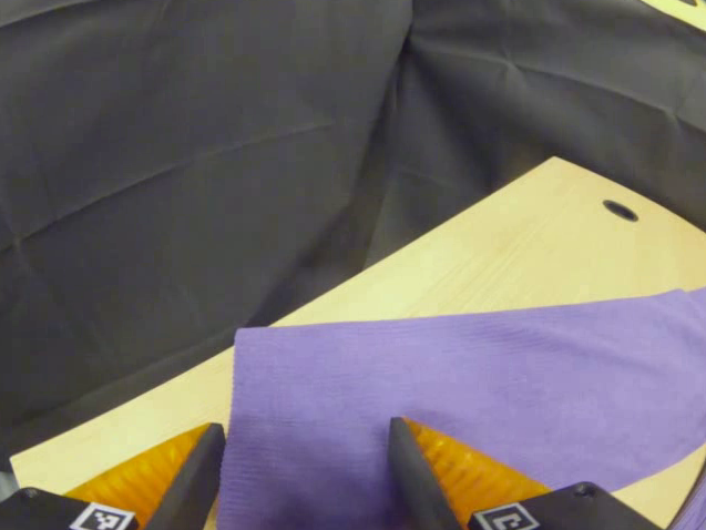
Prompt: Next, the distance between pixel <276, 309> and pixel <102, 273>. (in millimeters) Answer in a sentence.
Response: I get 474 mm.

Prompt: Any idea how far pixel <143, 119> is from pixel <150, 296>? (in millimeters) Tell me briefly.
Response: About 375 mm apart.

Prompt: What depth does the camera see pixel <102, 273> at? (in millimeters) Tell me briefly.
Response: About 503 mm from the camera.

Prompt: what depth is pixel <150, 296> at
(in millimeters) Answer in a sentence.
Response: Its depth is about 599 mm.

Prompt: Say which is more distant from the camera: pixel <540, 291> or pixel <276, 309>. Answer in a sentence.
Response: That would be pixel <276, 309>.

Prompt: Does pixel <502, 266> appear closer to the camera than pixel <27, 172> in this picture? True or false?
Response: True

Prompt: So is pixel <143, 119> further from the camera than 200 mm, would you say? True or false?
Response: True

